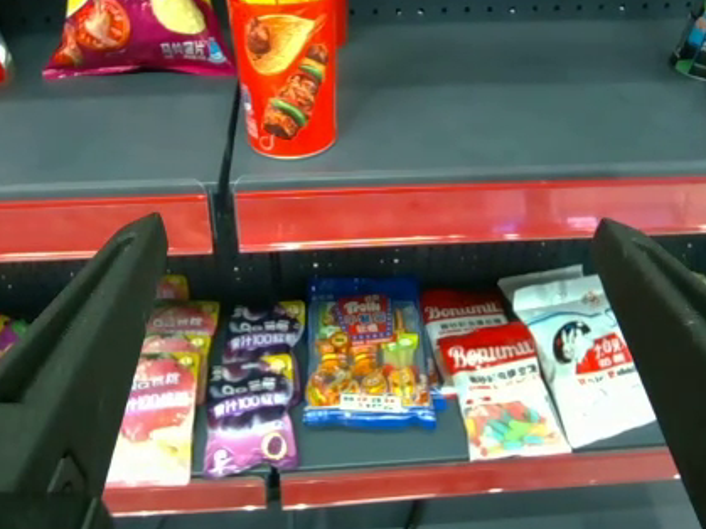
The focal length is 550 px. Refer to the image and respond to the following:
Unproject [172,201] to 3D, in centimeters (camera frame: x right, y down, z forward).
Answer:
(-11.5, -4.0, 35.1)

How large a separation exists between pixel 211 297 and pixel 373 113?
1.549 feet

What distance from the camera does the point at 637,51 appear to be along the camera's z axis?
537 millimetres

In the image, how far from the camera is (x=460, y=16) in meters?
0.582

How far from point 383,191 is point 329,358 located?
38.5 cm

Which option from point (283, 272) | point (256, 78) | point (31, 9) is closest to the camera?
point (256, 78)

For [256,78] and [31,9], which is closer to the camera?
[256,78]

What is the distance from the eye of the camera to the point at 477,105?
1.461ft

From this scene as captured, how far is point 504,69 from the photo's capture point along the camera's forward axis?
502 millimetres

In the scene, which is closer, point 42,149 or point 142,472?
point 42,149

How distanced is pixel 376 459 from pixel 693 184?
17.21 inches

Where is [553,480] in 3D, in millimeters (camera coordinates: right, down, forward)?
(247, 266, 680)

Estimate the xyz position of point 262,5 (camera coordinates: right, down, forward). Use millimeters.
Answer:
(-53, -151, 319)

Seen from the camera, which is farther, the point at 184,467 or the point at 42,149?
the point at 184,467

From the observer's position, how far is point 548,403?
68.5cm

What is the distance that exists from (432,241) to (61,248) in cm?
24.5

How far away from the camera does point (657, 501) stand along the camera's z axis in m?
1.037

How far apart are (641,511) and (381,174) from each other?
979mm

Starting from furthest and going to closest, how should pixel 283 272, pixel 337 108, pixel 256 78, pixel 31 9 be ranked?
pixel 283 272, pixel 31 9, pixel 337 108, pixel 256 78

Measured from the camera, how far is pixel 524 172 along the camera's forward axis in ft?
1.221

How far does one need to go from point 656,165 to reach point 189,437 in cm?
54.1

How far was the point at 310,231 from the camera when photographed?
36.4 cm

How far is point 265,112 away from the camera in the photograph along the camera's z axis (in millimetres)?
362
